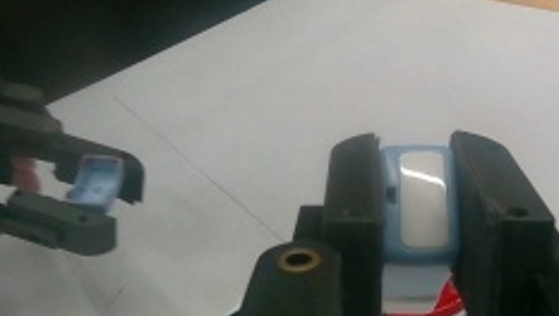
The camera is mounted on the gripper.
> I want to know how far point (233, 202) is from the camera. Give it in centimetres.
32.2
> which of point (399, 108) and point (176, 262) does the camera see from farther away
point (399, 108)
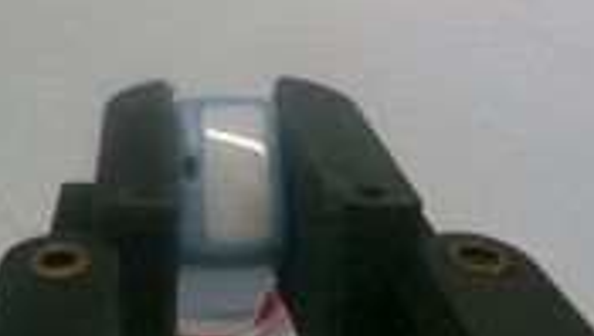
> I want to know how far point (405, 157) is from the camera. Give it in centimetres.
28.1
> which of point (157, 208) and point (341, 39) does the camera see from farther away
point (341, 39)
